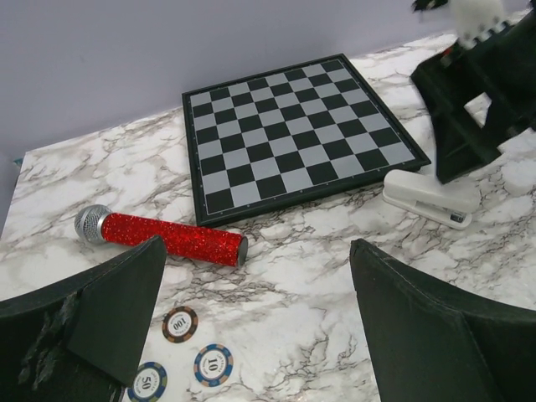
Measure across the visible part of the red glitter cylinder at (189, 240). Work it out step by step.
True size ≈ 18.9 cm
Edges: (102, 224), (247, 252)
Size in pixels = sqrt((247 - 102)^2 + (252 - 224)^2) = 148 px
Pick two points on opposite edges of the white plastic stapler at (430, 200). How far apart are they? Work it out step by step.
True size ≈ 5.1 cm
Edges: (428, 218), (434, 177)
Size in pixels = sqrt((434 - 428)^2 + (218 - 177)^2) = 41 px
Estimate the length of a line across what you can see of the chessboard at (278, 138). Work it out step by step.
True size ≈ 31.3 cm
Edges: (190, 162), (388, 110)
Size in pixels = sqrt((388 - 190)^2 + (162 - 110)^2) = 205 px
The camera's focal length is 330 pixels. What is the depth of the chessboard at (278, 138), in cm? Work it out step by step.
Distance from the camera = focal length * true size / size in pixels = 330 * 31.3 / 205 = 50.4 cm
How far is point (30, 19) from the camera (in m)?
0.472
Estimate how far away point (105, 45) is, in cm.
52.2
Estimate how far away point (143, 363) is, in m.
0.339
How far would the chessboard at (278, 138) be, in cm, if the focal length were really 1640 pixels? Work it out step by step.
Distance from the camera = focal length * true size / size in pixels = 1640 * 31.3 / 205 = 250.4 cm
